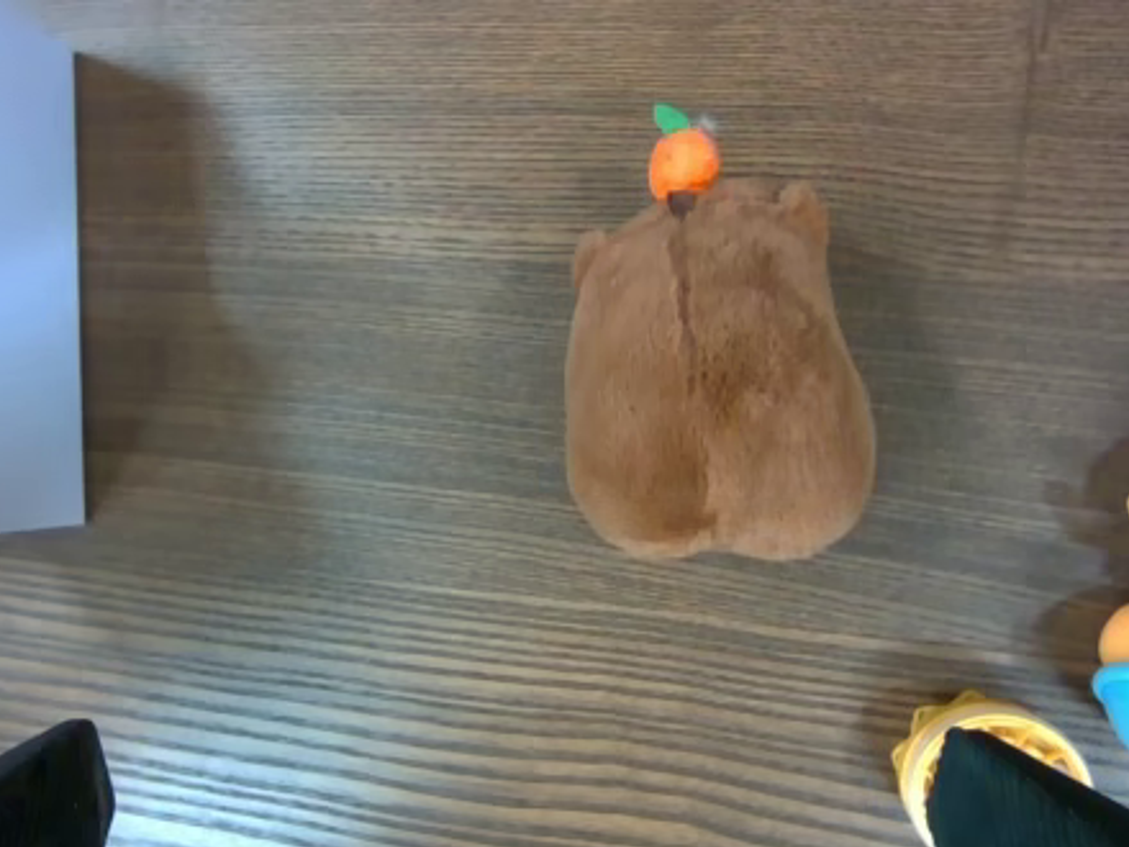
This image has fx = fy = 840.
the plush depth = 198 mm.
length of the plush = 105 mm.
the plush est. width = 74 mm.
